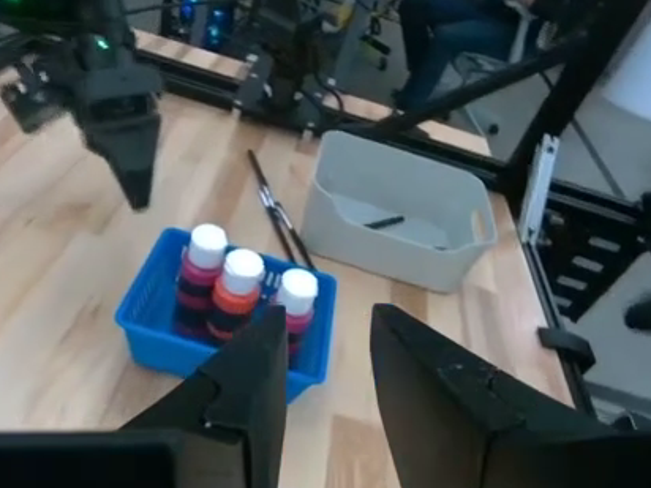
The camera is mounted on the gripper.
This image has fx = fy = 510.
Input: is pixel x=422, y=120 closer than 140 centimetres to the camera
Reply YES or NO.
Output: YES
